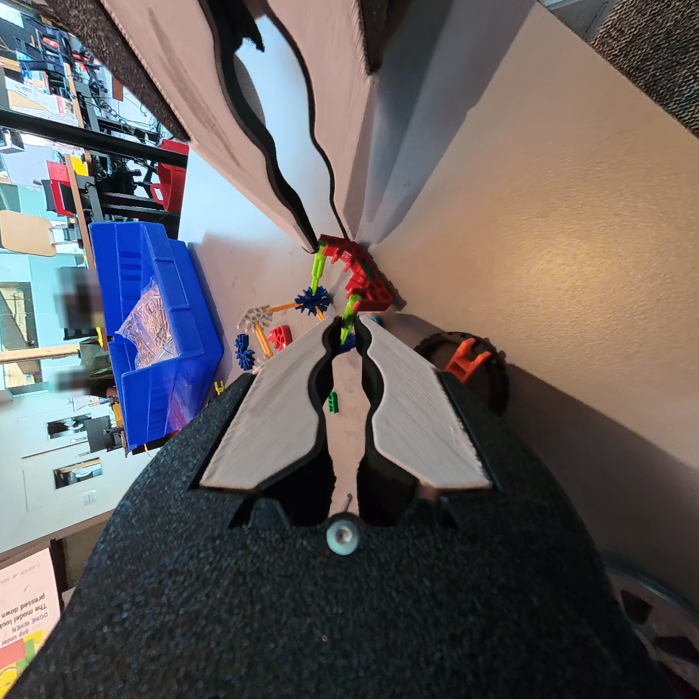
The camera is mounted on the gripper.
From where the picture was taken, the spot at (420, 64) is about 12cm away.
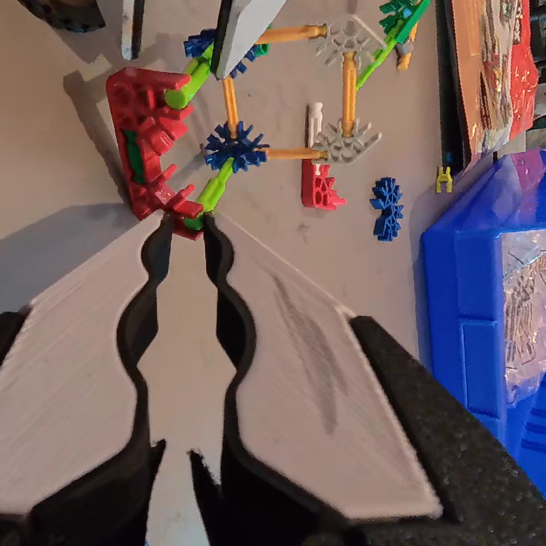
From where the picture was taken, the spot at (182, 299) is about 18cm away.
